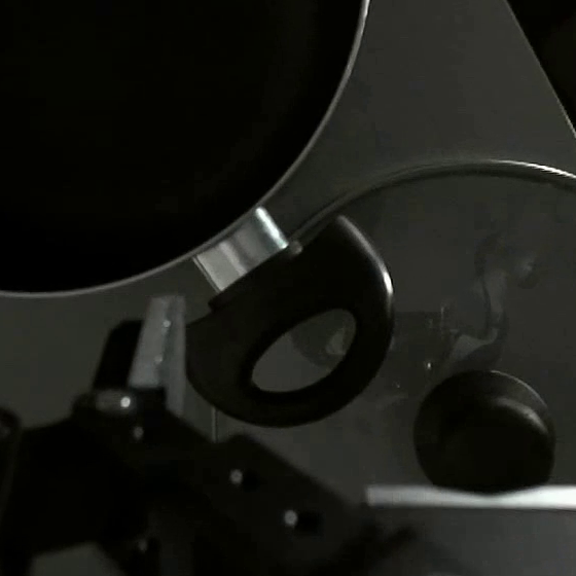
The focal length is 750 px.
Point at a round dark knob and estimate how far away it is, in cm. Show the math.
Location: (483, 429)
Opposite edges: (414, 431), (553, 431)
Span in pixels = 553 - 414 = 139 px
Physical span ≈ 6.0 cm
Depth = focal length × physical span / span in pixels = 750 × 6.0 / 139 = 32.4 cm
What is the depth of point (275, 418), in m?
0.269
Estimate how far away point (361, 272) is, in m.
0.270
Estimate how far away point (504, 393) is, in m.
0.325
